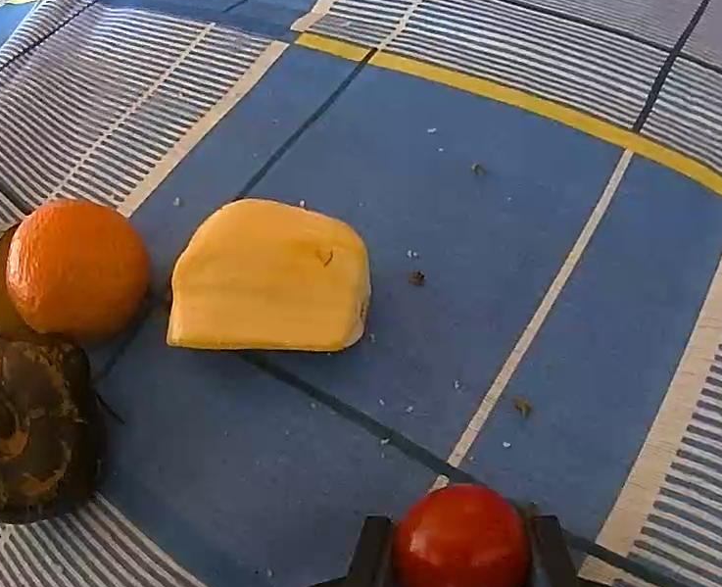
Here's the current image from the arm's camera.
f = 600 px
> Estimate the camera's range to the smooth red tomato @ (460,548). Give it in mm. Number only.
100
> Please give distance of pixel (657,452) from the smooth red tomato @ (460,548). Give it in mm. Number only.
52
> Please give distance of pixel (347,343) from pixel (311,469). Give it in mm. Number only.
30
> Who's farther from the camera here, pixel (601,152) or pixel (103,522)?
pixel (601,152)
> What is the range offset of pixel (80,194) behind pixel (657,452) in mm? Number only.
82
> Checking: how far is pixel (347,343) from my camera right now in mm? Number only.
136
